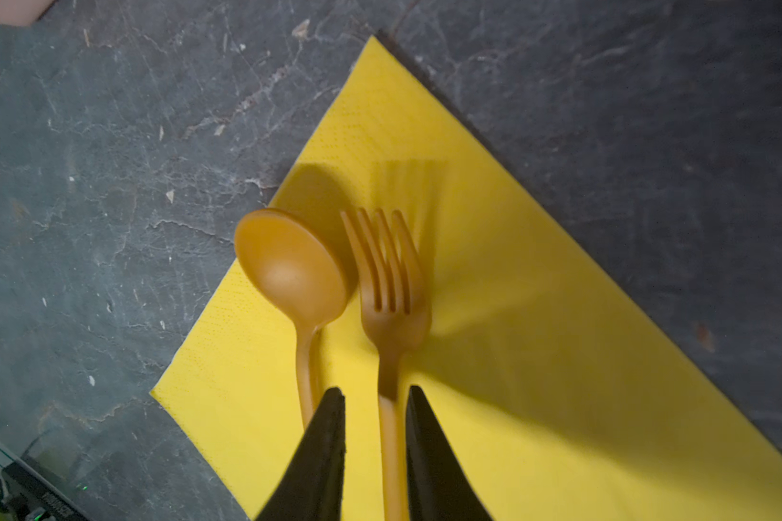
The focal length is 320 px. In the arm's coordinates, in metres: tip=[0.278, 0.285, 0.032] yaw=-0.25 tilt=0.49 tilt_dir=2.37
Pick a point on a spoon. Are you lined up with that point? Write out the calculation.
Spoon: pixel (292, 271)
Where the gripper would land: (384, 387)
Gap right in the image: about -0.030 m
Gap up in the image: about 0.035 m
Image right, in the arm's axes = (cos(yaw), sin(yaw)) = (cos(-0.25), sin(-0.25)) = (0.969, -0.247)
Image up, in the arm's axes = (-sin(yaw), cos(yaw)) = (0.247, 0.969)
Move = gap right * image right + gap up * image up = -0.030 * (0.969, -0.247) + 0.035 * (0.247, 0.969) = (-0.020, 0.041) m
Goal = tip + move = (0.278, 0.285) + (-0.020, 0.041) = (0.258, 0.326) m
Length of the move = sqrt((-0.020)^2 + 0.041^2) = 0.046 m
Lined up (within 0.02 m)? 0.046 >= 0.02, so no
